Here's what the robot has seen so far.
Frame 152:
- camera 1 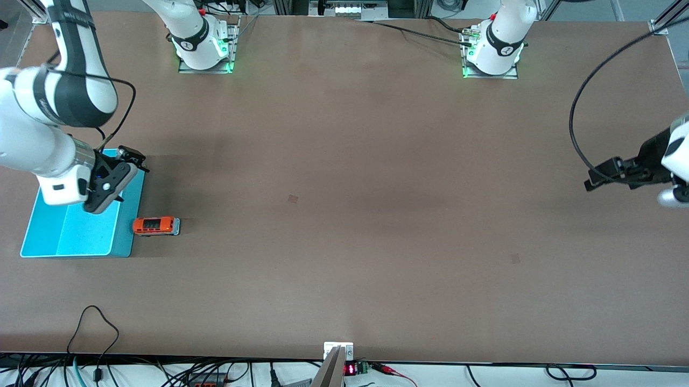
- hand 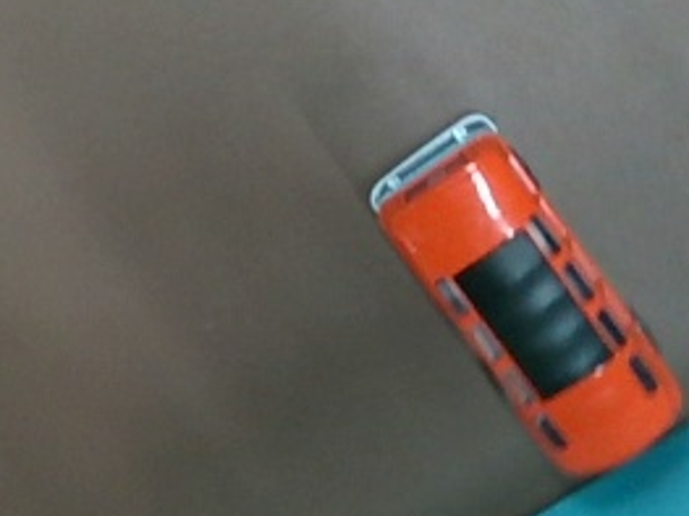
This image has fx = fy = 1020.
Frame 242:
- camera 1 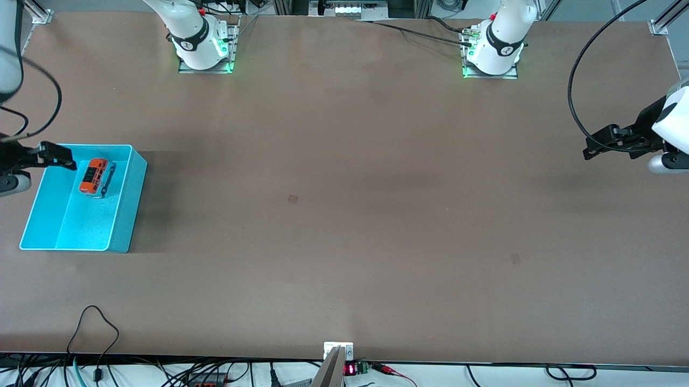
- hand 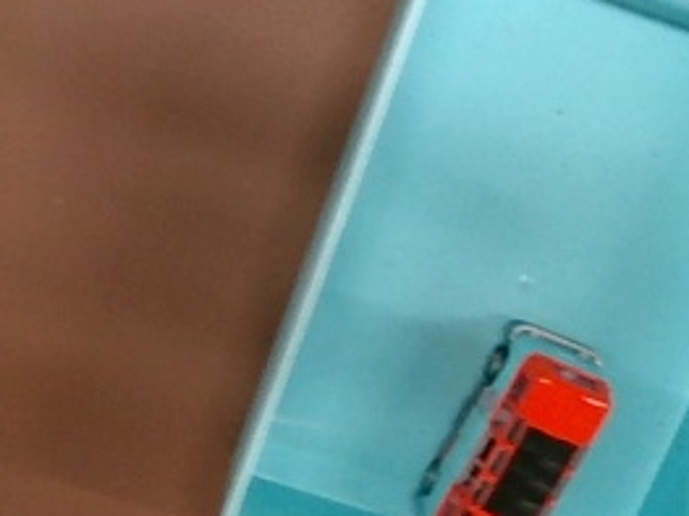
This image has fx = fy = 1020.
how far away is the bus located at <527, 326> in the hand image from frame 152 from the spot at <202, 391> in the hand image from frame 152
13.2 cm

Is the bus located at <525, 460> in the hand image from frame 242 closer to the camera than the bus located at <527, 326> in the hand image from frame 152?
no

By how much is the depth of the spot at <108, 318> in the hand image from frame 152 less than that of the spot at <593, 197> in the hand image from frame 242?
13.7 cm

